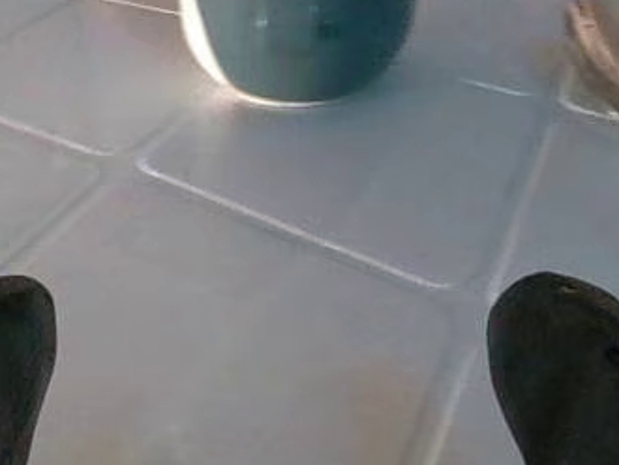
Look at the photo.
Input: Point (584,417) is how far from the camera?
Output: 8.1 cm.
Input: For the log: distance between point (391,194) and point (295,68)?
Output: 4.7 cm.
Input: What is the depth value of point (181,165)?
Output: 21.9 cm.
